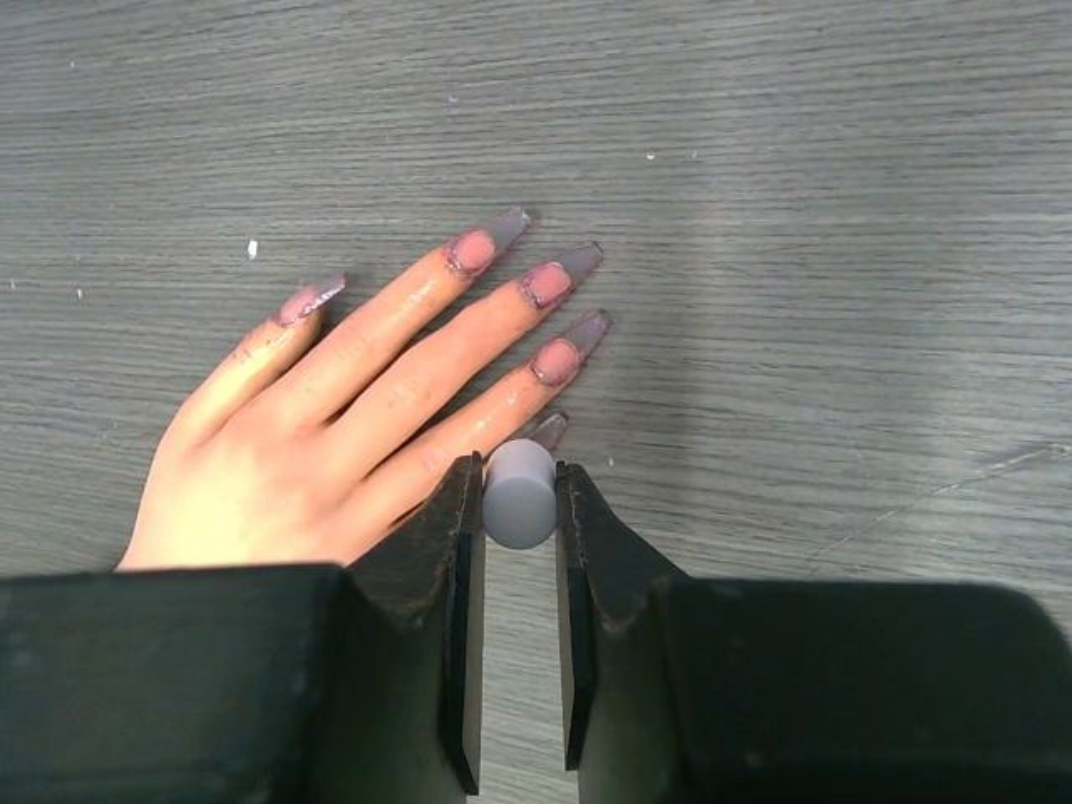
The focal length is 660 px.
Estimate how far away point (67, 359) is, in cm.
24.3
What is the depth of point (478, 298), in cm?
18.7
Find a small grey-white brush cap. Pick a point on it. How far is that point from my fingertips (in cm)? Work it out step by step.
Where the fingertips would meet: at (526, 480), depth: about 14.9 cm
Small grey-white brush cap: at (520, 489), depth: about 12.5 cm
Forward = object depth - fingertip depth = 12.5 - 14.9 = -2.4 cm
Right of the fingertips: about -0.1 cm
Down from the fingertips: about -0.1 cm
Distance = sqrt(forward^2 + right^2 + down^2) = sqrt((-2.4)^2 + (-0.1)^2 + (-0.1)^2) = 2.4 cm
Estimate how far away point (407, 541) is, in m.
0.095
